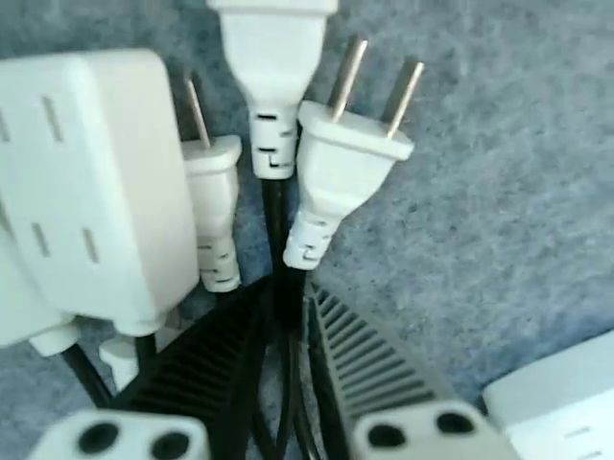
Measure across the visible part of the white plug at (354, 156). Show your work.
Actual size ≈ 2.3 cm
Edges: (298, 151), (395, 161)
Size in the image = √((395 − 298)² + (161 − 151)²) = 98 px
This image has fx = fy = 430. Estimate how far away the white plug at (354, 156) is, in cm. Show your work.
Distance = focal length × actual size / size in the image = 430 × 2.3 / 98 = 10.1 cm
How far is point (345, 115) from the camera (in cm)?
10.1
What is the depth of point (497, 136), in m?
0.108
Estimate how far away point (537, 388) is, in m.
0.130
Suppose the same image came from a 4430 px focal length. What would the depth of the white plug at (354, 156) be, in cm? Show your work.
Distance = focal length × actual size / size in the image = 4430 × 2.3 / 98 = 104.0 cm
